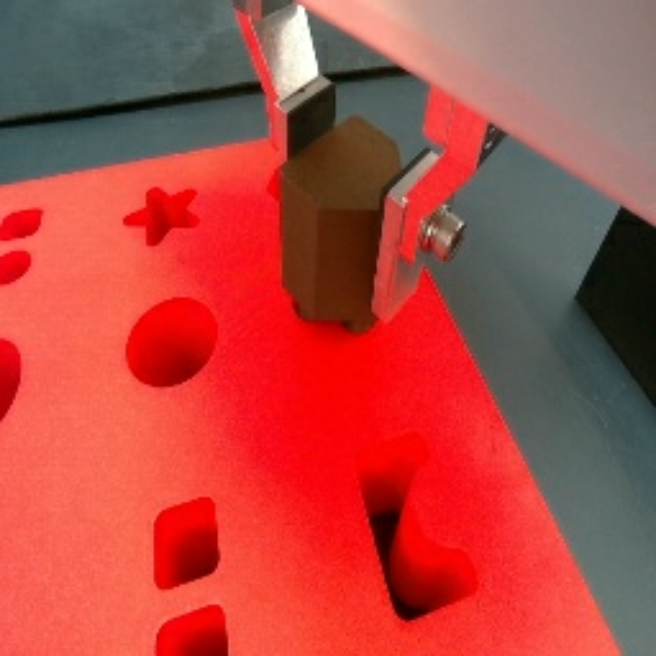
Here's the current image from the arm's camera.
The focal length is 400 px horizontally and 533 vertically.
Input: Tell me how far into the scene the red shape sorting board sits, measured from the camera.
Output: 0.132 m, roughly.
